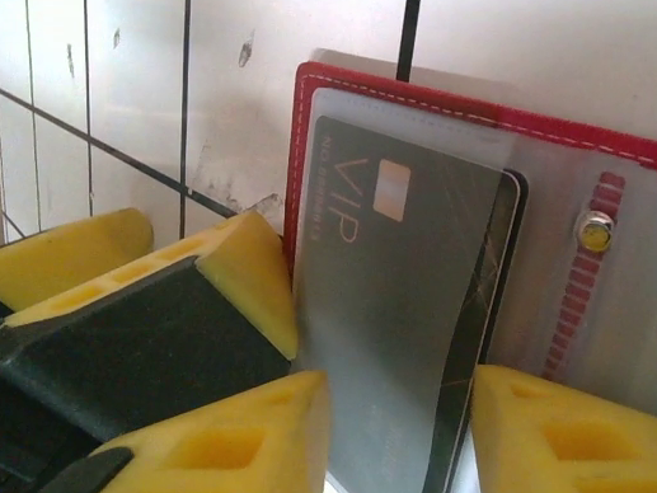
Is it wrong to say the wallet isn't to the left of the thin credit card @ 398,271?
Answer:
no
On a mirror-reversed display of this view, which side of the thin credit card @ 398,271 would the wallet show up on, left or right?
Answer:
left
